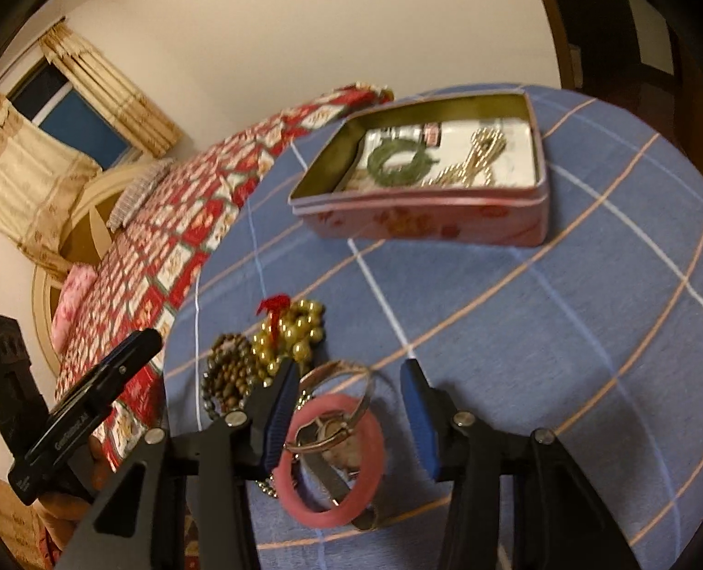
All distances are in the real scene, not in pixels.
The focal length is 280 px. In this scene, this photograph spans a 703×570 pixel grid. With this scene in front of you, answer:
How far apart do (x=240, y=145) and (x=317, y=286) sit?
0.622 metres

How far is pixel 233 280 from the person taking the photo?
0.279 meters

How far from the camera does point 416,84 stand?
1140mm

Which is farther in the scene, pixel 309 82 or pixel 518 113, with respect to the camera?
pixel 309 82

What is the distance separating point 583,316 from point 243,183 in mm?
472

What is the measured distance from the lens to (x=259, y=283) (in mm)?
259

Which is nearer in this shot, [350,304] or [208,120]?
[350,304]

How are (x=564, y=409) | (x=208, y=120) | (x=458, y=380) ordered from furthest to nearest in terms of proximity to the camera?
1. (x=208, y=120)
2. (x=458, y=380)
3. (x=564, y=409)

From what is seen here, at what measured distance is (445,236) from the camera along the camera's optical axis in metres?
0.182

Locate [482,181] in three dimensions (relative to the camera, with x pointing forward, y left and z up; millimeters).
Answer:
(196, -105, 83)

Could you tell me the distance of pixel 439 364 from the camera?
0.478ft

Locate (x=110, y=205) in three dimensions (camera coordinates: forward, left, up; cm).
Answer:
(138.8, 170.1, 58.6)

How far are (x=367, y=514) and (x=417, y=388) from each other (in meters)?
0.082

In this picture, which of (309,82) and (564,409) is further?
(309,82)

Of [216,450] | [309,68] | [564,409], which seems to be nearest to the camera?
[216,450]

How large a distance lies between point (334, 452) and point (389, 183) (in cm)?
21.6

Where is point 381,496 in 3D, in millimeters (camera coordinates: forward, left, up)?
(117, -16, -111)

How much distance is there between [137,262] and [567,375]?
894mm

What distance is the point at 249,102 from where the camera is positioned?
166.3 centimetres

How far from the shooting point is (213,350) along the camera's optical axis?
0.212 metres

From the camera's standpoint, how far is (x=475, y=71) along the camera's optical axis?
923 mm

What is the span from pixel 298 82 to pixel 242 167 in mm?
1382

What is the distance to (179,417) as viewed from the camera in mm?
206
